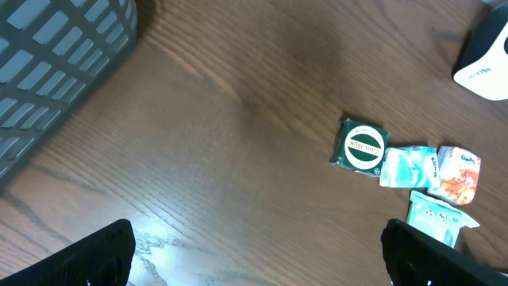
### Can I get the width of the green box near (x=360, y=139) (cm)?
6.4 centimetres

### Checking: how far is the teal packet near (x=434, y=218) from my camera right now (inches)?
13.6 inches

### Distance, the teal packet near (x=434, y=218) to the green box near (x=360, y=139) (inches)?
6.0 inches

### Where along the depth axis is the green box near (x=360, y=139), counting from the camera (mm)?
330 millimetres

